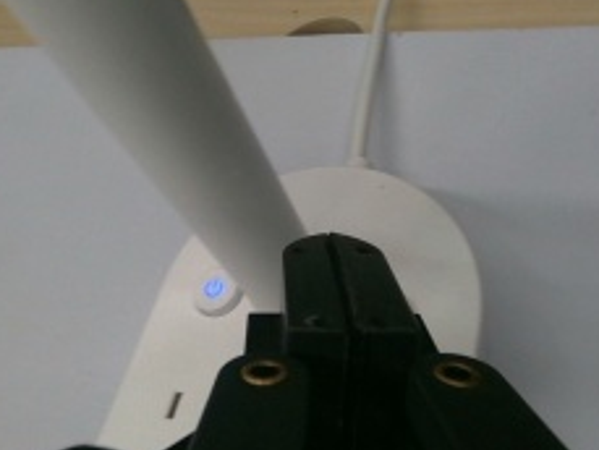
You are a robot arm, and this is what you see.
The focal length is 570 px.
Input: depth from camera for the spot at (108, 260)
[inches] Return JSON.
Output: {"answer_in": 9.3}
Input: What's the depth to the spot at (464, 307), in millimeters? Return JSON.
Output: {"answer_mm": 149}
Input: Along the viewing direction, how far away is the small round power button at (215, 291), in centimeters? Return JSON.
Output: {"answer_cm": 17.4}
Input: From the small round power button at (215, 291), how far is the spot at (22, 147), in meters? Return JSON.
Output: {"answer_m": 0.188}
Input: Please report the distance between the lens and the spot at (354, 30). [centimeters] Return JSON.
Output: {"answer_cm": 30.1}
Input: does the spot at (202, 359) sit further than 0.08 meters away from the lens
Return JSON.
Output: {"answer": true}
